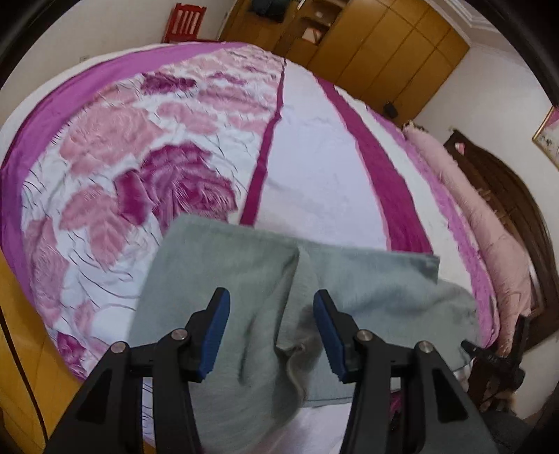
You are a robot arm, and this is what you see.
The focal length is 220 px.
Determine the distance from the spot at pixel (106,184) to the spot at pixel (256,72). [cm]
55.0 cm
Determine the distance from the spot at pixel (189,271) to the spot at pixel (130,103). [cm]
25.6 cm
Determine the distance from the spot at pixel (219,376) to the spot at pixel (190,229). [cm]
11.7 cm
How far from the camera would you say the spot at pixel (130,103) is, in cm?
20.5 cm
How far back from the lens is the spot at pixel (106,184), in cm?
15.4 cm
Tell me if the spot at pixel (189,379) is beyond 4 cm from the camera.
Yes
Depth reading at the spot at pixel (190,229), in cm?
17.1 cm
